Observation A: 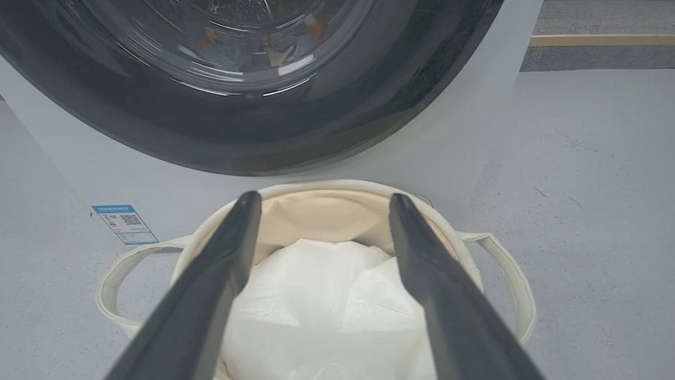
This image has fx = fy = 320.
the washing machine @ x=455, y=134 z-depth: 40.8 centimeters
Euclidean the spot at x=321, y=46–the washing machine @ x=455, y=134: 20.3 centimeters
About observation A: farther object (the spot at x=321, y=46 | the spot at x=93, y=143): the spot at x=93, y=143
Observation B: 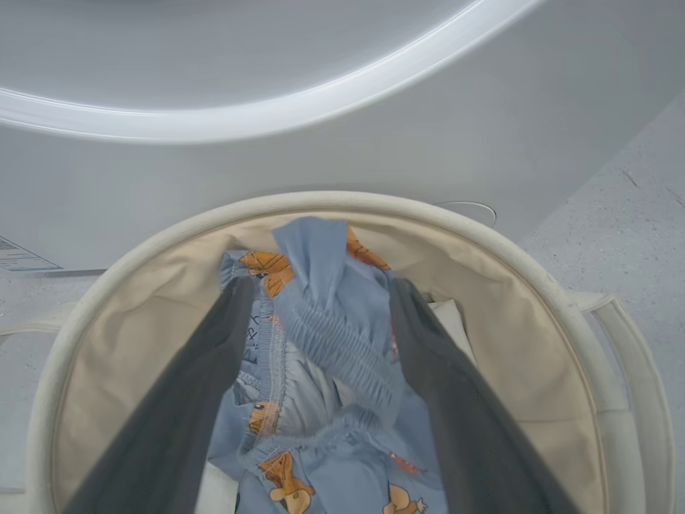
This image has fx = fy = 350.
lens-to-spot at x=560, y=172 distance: 27.0 centimeters
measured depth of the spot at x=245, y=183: 26.1 centimeters
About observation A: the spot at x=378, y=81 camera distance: 31.4 centimeters
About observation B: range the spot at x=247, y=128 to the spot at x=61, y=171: 14.2 centimeters
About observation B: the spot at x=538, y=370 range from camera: 20.9 centimeters
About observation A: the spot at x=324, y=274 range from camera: 44.3 centimeters
